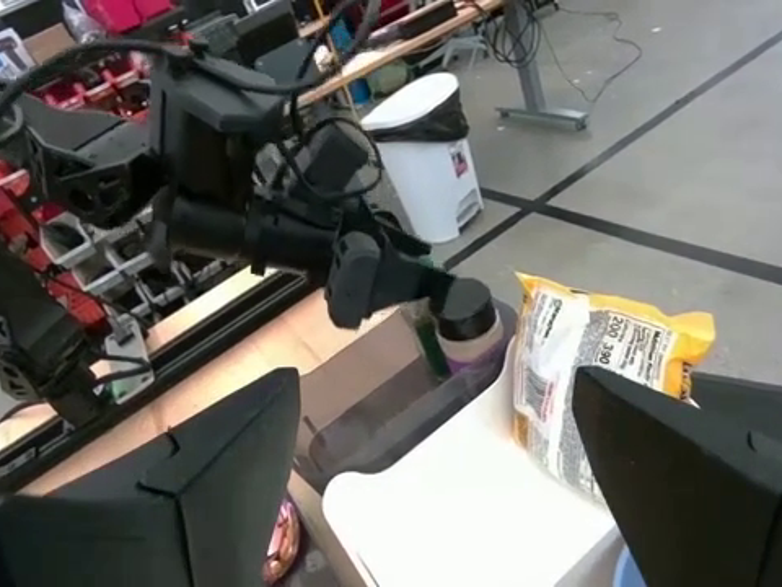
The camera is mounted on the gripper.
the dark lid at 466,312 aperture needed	4.0 cm
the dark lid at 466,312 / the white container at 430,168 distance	190.5 cm
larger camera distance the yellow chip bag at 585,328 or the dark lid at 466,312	the dark lid
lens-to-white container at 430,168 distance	219.2 cm
